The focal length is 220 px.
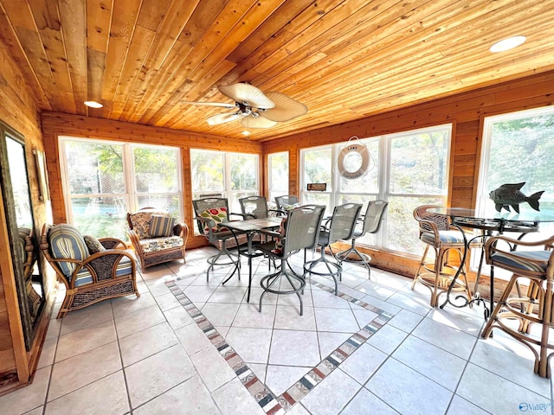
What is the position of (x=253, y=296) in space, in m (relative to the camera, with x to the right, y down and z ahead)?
(-0.28, 1.05, 2.65)

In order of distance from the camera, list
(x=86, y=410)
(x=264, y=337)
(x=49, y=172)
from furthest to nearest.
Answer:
(x=49, y=172) → (x=264, y=337) → (x=86, y=410)

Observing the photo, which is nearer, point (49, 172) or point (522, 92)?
point (522, 92)

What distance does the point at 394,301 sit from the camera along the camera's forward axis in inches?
99.7

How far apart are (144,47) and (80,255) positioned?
203 centimetres

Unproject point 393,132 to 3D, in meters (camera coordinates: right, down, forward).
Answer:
(1.74, -1.12, 3.36)

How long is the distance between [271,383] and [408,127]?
346 centimetres

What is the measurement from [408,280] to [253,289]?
213cm

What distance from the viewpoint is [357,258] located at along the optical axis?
3867 mm

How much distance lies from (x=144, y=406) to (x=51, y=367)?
0.91 meters

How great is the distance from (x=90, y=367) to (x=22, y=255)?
1.01 meters

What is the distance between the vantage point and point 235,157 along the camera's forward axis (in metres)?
5.17

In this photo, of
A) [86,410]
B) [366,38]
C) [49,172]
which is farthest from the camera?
[49,172]

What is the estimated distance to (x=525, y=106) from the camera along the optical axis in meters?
2.32

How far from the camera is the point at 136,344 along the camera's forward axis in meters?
1.85

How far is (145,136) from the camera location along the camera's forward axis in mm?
3971

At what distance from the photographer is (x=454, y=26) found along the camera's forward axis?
59.4 inches

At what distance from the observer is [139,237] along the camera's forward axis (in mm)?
3543

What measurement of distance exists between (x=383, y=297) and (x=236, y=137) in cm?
415

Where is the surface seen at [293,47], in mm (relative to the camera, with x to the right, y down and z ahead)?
(122, -1220, 1717)

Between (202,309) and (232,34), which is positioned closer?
(232,34)

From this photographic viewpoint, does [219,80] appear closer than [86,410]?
No

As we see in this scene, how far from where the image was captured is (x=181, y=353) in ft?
5.73
